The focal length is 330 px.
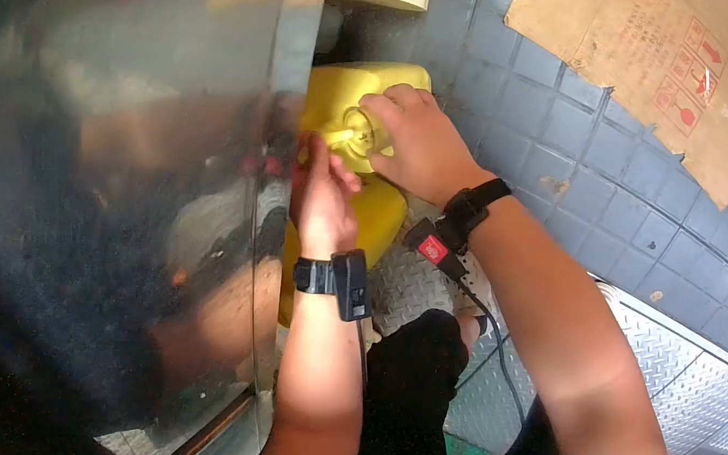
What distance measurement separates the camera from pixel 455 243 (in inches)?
12.45

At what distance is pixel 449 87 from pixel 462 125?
0.268 ft

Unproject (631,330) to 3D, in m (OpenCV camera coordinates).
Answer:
(0.650, 0.274, 0.591)

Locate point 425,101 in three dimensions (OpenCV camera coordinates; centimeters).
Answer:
(6.8, -13.6, 34.3)

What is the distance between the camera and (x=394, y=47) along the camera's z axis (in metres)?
0.61

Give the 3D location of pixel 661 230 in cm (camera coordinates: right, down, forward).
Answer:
(62.0, 3.1, 48.9)

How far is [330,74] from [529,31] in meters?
0.38

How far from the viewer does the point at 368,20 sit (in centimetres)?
60.4

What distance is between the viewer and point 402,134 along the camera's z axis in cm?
32.1

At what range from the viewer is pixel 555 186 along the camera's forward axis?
1.921 feet

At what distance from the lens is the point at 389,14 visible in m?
0.58

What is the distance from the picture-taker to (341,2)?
0.61m

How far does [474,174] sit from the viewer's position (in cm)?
32.0

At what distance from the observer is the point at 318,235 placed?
1.133 ft
